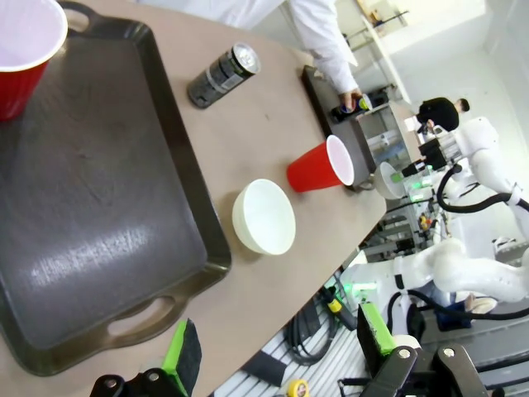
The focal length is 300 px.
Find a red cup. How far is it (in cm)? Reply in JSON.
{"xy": [324, 167], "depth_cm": 52.3}
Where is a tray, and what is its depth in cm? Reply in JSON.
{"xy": [111, 229], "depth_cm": 29.0}
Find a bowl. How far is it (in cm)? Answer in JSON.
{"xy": [263, 218], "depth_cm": 43.0}
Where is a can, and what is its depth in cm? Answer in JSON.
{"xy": [240, 64], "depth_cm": 37.0}
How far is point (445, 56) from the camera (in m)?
3.68
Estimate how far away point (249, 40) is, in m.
0.63
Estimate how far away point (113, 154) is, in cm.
31.3
